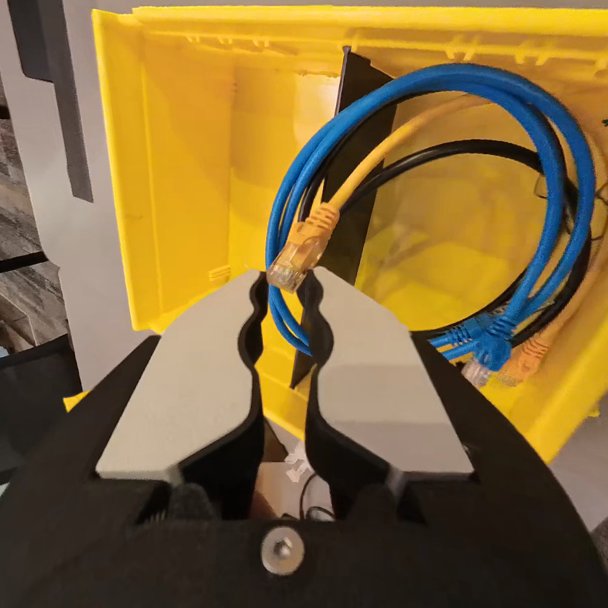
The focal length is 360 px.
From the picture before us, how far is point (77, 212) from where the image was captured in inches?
18.68

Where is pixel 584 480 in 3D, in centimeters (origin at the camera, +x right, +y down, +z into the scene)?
(18.2, 11.6, 24.6)

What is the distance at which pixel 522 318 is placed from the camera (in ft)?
0.62

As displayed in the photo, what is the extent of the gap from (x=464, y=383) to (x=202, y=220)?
0.871 ft

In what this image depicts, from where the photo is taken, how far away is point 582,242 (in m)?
0.17

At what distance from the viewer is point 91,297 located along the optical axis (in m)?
0.55

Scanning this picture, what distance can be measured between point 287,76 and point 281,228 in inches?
5.32

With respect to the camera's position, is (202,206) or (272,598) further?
(202,206)

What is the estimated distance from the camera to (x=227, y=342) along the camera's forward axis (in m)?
0.09

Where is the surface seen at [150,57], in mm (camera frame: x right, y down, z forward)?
(-94, -150, 213)

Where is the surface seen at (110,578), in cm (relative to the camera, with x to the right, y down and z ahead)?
(-2.5, 3.5, 4.5)

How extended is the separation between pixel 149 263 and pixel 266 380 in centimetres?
12.9

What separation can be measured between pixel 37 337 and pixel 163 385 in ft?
11.61

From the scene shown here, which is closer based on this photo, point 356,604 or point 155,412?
point 356,604

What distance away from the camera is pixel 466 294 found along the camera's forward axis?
0.24 metres

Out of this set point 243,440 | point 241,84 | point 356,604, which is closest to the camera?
point 356,604

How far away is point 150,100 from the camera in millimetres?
223

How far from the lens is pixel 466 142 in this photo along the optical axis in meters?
0.16

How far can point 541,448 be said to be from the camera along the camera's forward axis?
0.652 ft

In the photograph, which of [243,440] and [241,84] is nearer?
[243,440]

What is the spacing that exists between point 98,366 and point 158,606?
2.312 ft

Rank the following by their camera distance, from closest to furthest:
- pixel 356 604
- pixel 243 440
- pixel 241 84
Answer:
pixel 356 604, pixel 243 440, pixel 241 84

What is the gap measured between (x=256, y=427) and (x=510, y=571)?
4.5cm
